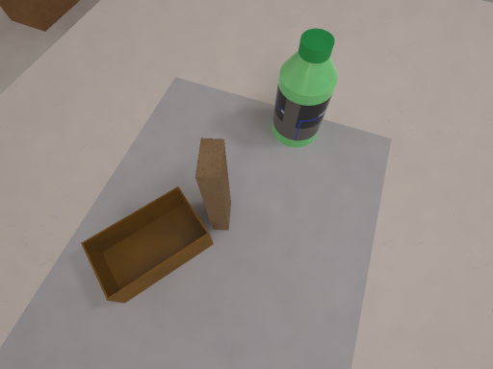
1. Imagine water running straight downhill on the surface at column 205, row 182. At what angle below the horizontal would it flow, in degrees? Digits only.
89
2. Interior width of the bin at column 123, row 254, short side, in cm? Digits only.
6
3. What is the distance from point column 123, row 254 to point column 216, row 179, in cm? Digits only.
16
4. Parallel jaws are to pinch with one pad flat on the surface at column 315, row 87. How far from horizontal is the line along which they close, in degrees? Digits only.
32
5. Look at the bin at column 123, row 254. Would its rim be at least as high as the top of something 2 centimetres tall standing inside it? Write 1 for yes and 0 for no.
1
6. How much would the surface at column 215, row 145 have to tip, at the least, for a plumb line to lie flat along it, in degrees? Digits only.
90
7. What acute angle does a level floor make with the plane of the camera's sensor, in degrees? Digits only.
26
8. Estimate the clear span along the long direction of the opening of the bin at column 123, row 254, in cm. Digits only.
10
